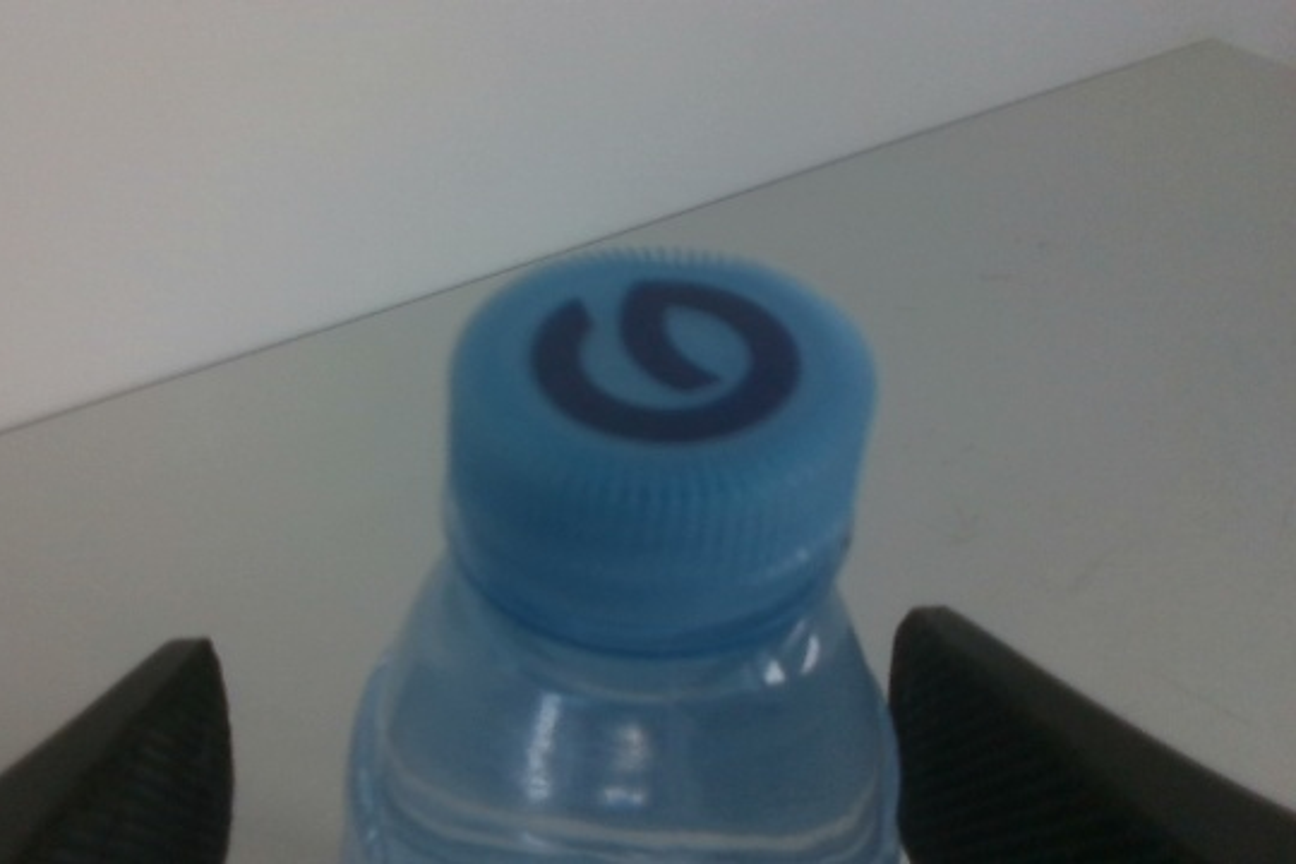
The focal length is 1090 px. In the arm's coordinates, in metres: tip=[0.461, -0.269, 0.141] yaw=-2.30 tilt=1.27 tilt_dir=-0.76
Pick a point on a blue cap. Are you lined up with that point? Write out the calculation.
Blue cap: pixel (661, 457)
Spot straight below the gripper: below the picture
Gap right in the picture ≈ 0.048 m
Gap up in the picture ≈ 0.194 m
Picture right, in the arm's axes = (cos(yaw), sin(yaw)) = (cos(-2.30), sin(-2.30)) = (-0.666, -0.746)
Picture up, in the arm's axes = (-sin(yaw), cos(yaw)) = (0.746, -0.666)
Move = gap right × picture right + gap up × picture up = 0.048 × (-0.666, -0.746) + 0.194 × (0.746, -0.666) = (0.113, -0.165) m
Target = tip + move = (0.461, -0.269) + (0.113, -0.165) = (0.574, -0.434) m
Distance to move = √(0.113² + (-0.165)²) = 0.200 m
Lined up (within 0.02 m)? 0.200 ≥ 0.02, so no
